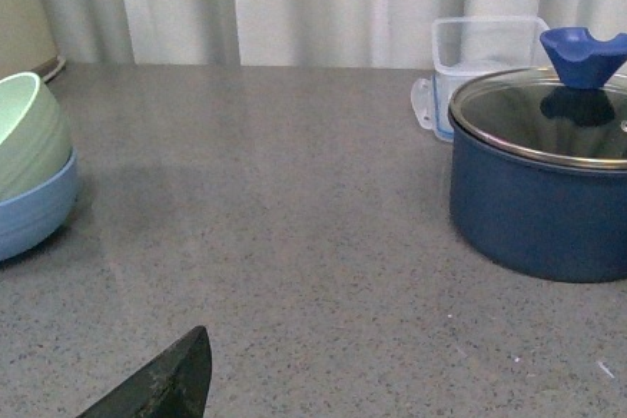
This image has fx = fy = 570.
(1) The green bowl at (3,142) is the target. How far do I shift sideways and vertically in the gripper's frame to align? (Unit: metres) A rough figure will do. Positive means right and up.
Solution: (-0.24, -0.06)
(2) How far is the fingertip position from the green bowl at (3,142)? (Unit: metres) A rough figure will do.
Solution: 0.34
